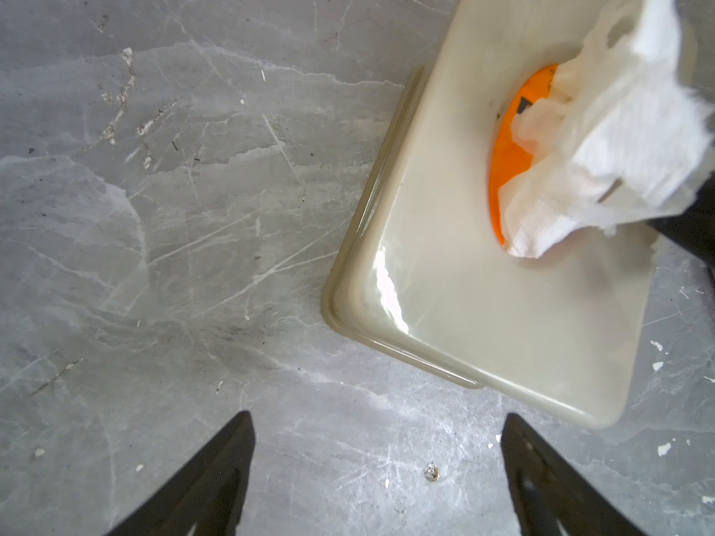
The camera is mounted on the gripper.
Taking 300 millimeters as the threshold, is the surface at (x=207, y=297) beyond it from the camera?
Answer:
No
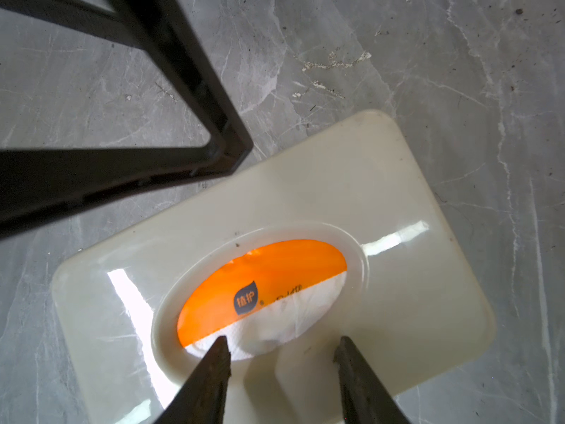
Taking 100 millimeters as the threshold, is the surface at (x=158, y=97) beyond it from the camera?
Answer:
Yes
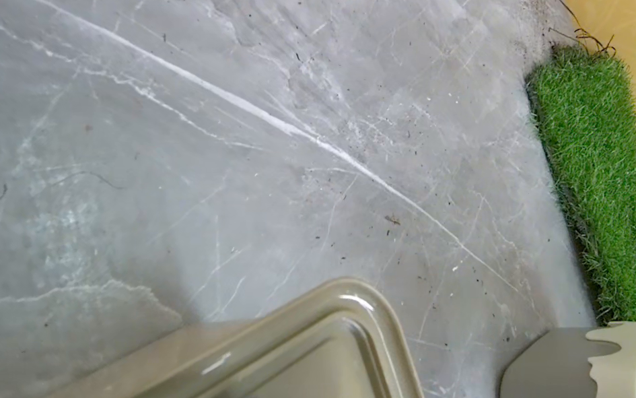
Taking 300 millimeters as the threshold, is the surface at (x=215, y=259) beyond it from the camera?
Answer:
No
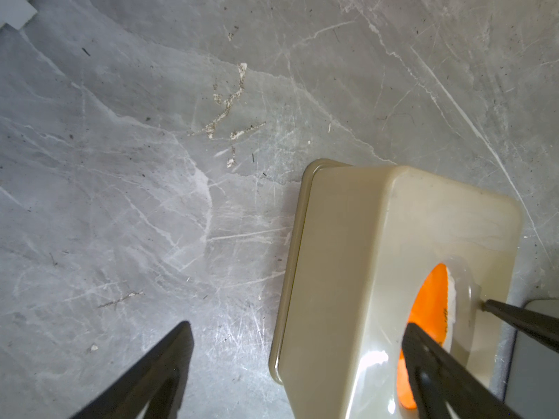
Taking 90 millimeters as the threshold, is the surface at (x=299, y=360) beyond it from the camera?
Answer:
Yes
